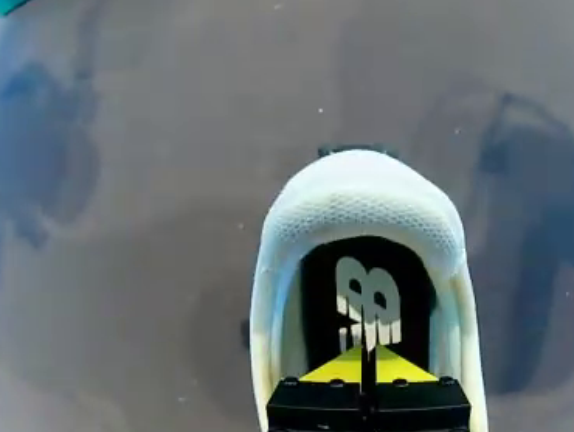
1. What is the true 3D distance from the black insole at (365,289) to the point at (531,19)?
24.4 cm
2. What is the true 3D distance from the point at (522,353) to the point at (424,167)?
13.6 cm
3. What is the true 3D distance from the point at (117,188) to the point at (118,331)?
9.2 cm
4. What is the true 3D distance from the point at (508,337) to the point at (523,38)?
21.6 cm
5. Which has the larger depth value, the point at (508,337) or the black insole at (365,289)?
the point at (508,337)
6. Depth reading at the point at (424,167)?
17.1 cm
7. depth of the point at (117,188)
19.7 cm
